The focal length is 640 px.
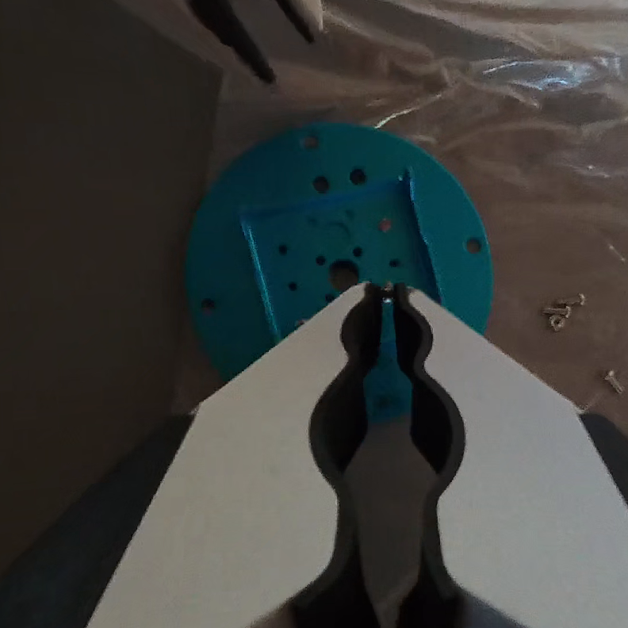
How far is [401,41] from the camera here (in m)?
0.18

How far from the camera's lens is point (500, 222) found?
17.2cm

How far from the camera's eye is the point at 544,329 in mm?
167

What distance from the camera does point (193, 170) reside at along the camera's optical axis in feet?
0.59

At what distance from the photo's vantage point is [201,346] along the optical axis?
0.570 feet

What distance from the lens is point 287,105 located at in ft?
0.59

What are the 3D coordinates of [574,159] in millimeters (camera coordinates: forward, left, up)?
(173, -74, 42)

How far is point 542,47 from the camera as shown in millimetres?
177

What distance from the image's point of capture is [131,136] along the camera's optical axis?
0.18 m

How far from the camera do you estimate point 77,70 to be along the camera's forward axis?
0.612ft
